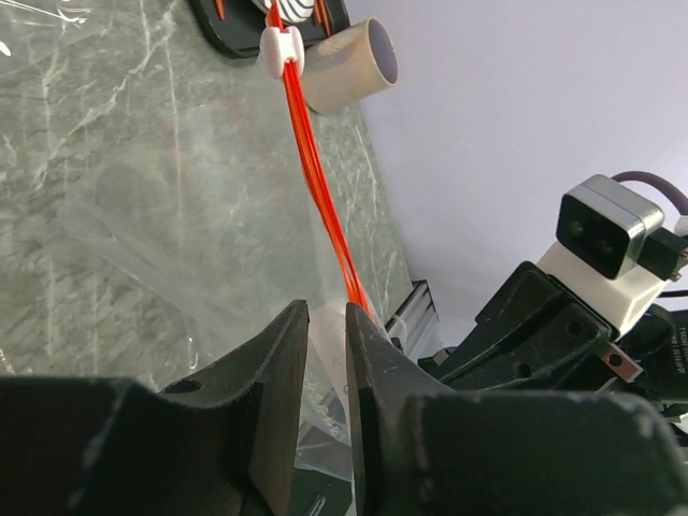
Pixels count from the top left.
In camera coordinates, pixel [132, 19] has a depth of 36.1 cm.
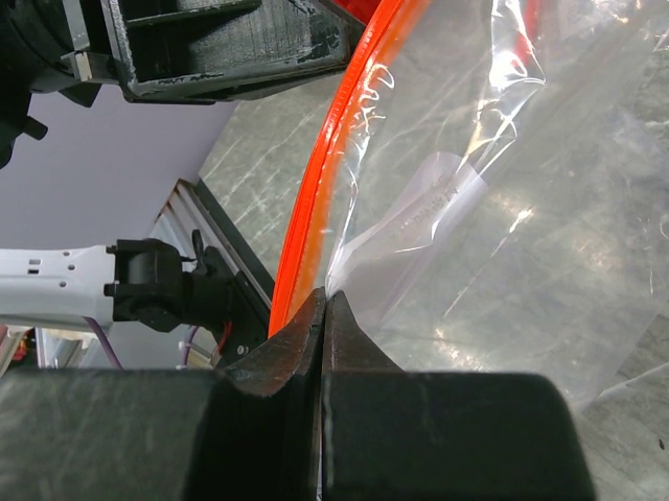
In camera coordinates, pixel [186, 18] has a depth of 14.5 cm.
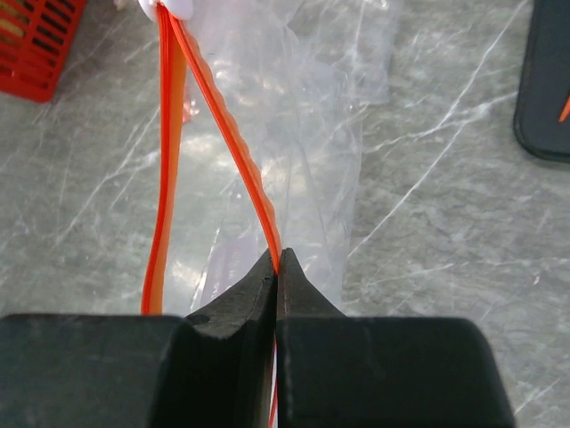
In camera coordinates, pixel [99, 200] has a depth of 43.5 cm.
